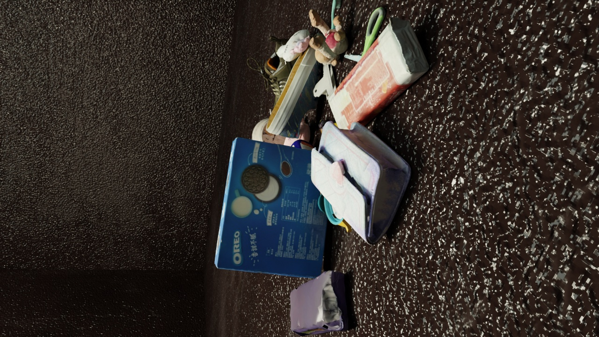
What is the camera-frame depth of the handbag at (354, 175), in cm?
62.2
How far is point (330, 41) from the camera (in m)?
0.77
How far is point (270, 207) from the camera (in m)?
0.77
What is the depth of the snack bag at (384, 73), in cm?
63.1
